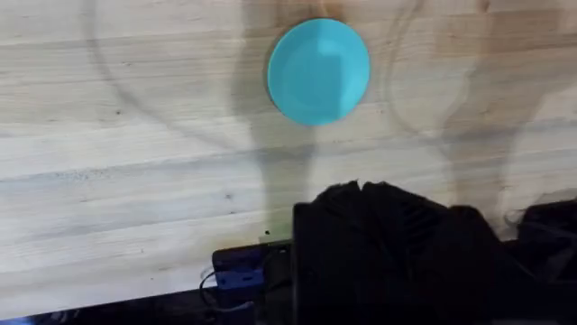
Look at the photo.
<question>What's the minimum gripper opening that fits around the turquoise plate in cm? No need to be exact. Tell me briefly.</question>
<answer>Around 12 centimetres, I'd say.</answer>
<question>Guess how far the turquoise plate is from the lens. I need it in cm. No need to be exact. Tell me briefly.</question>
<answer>Close to 36 centimetres.</answer>
